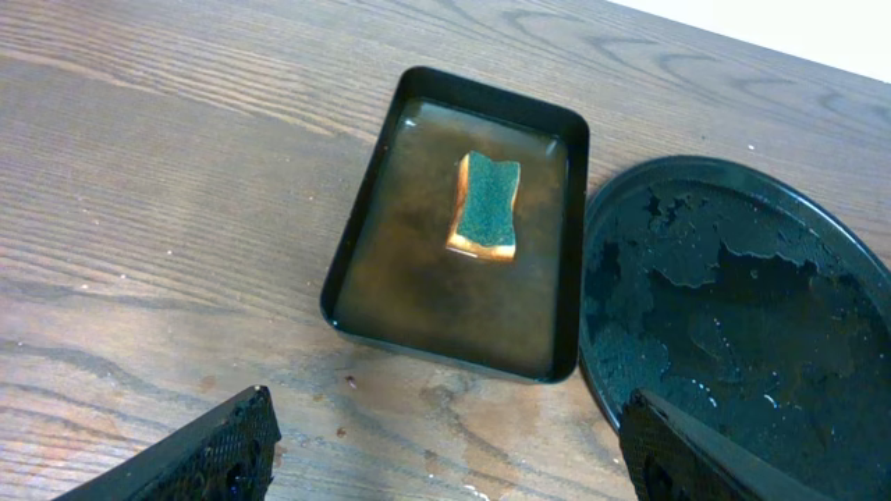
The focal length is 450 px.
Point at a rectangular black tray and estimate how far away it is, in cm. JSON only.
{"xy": [364, 209], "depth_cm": 38.1}
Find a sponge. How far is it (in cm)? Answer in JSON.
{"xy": [487, 206], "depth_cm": 38.2}
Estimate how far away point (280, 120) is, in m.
0.417
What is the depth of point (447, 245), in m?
0.387
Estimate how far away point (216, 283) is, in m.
0.338
